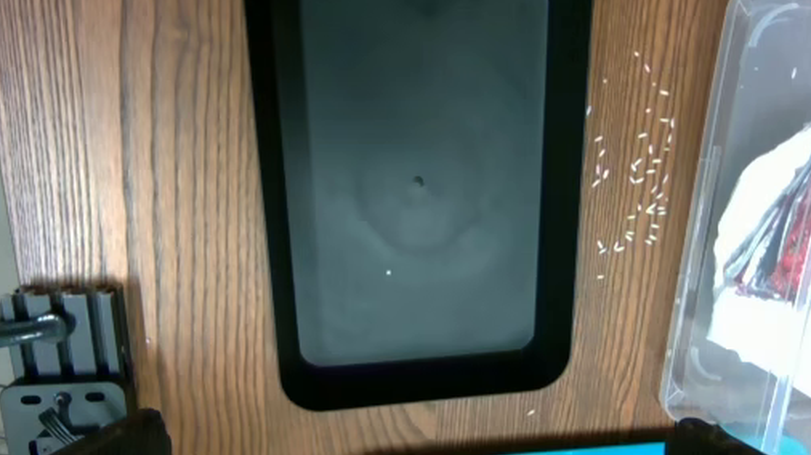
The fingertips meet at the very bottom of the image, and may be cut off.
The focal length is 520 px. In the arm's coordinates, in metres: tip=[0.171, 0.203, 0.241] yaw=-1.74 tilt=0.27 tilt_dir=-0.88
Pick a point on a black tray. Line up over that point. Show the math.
Black tray: at (420, 61)
Where the gripper would land: (349, 211)
Error right in the picture: about 0.045 m
Error up in the picture: about 0.092 m
Picture right, in the arm's axes = (cos(yaw), sin(yaw)) = (cos(-1.74), sin(-1.74)) = (-0.168, -0.986)
Picture up, in the arm's axes = (-sin(yaw), cos(yaw)) = (0.986, -0.168)
Move = error right * picture right + error up * picture up = 0.045 * (-0.168, -0.986) + 0.092 * (0.986, -0.168) = (0.083, -0.060) m
Goal = tip + move = (0.171, 0.203) + (0.083, -0.060) = (0.254, 0.143) m
Length of the move = sqrt(0.083^2 + (-0.060)^2) = 0.102 m
Lined up already (within 0.02 m)? 0.102 >= 0.02, so no
